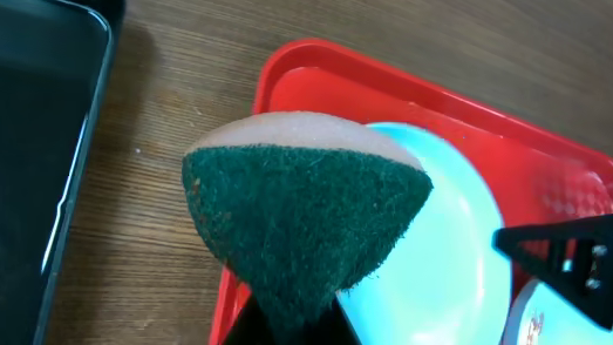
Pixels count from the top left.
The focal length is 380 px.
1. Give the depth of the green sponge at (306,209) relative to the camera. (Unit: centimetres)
7.1 centimetres
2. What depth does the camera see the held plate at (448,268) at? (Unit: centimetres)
28.5 centimetres
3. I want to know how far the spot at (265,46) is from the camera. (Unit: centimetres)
26.3 centimetres
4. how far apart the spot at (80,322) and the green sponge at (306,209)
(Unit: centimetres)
17.8 centimetres
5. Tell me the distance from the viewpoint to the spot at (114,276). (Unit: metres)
0.199 metres
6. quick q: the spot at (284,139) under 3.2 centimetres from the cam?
No
